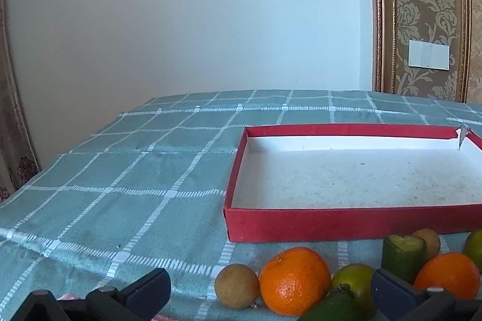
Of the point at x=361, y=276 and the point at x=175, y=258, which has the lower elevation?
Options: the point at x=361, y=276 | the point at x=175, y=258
the point at x=175, y=258
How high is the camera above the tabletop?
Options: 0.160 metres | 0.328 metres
0.160 metres
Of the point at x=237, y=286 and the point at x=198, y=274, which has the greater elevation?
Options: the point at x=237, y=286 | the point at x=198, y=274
the point at x=237, y=286
